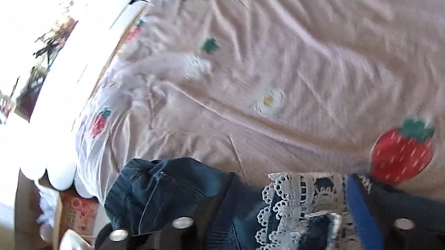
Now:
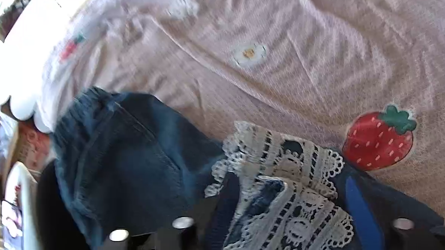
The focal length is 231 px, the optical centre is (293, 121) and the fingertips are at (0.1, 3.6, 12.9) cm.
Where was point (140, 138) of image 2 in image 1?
[189, 198]
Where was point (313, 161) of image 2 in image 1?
[344, 190]
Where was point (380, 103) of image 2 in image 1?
[397, 119]
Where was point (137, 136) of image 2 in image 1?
[186, 197]
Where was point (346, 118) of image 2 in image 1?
[368, 141]
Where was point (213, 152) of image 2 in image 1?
[256, 198]
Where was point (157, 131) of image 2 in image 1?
[203, 190]
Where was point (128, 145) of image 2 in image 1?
[179, 206]
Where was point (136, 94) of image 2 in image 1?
[175, 159]
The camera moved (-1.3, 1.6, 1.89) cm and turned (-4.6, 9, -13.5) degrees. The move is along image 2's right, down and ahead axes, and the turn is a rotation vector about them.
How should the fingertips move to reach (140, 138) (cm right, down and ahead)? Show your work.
Match in image 1: (189, 198)
Lens distortion: too large to triangulate
Estimated depth ≈ 16.1 cm
Right of the camera ≈ -12.8 cm
Down from the camera ≈ 1.4 cm
Offset = (right, down, depth) - fingertips = (-12.8, 1.4, 16.1) - (0.1, 3.6, 12.9) = (-12.9, -2.2, 3.2) cm
Between the fingers? no
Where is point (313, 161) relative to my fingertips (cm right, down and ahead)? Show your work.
Match in image 1: (344, 190)
Lens distortion: small
With the camera's turn undone = (344, 190) rotated by (4.6, -9, 13.5) degrees = (292, 175)
Shift in x = 292 - 313 = -21 px
Pixels from centre = 292 - 293 = -1 px
Depth = (focal length * move right - pixels from centre * move ahead) / shift = (231 * (-1.3) - (-1) * 1.89) / (-21) = (-300.3 - (-1.89)) / (-21) = -298.41 / (-21) = 14.2 cm
Right of the camera = (x - centre x) * depth / focal length = (313 - 293) * 14.2 / 231 = 1.2 cm
Down from the camera = (y - centre y) * depth / focal length = (161 - 121) * 14.2 / 231 = 2.5 cm
Offset = (right, down, depth) - fingertips = (1.2, 2.5, 14.2) - (0.1, 3.6, 12.9) = (1.1, -1.1, 1.3) cm
Between the fingers? no
